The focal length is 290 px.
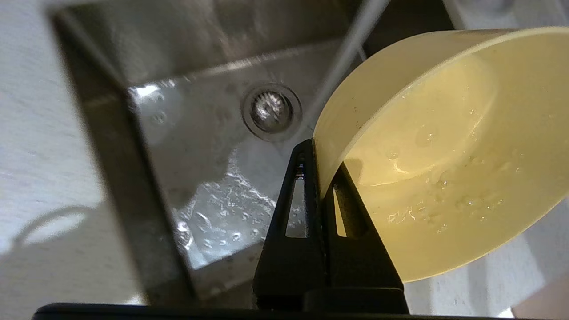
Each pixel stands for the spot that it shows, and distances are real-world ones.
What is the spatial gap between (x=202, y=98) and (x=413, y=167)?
43.9 centimetres

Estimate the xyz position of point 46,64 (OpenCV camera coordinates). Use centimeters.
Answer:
(-23.1, -9.7, 27.6)

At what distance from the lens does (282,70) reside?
572 millimetres

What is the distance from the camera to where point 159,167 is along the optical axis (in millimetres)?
501

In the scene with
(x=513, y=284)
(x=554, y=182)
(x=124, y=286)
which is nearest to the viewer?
(x=554, y=182)

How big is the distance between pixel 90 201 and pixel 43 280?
0.247ft

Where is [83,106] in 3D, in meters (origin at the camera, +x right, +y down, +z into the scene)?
(-0.204, -0.058, 0.288)

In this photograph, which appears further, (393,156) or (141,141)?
(141,141)

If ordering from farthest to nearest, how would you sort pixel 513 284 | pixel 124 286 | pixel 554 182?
pixel 513 284
pixel 124 286
pixel 554 182

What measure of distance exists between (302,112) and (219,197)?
22.8 cm

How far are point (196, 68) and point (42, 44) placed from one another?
258mm

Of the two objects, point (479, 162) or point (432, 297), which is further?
point (432, 297)

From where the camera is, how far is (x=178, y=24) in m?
0.391

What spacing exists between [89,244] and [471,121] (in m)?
0.315

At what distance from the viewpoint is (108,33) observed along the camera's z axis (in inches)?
14.07

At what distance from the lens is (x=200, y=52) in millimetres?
477

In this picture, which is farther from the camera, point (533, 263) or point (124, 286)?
point (533, 263)

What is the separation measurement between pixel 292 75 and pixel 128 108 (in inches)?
12.11

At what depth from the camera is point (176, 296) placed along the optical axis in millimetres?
391

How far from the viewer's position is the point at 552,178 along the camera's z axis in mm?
150

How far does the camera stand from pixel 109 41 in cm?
37.1

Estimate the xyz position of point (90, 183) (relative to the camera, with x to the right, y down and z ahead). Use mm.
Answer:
(-182, 18, 266)

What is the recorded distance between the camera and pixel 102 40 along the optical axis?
36.4cm
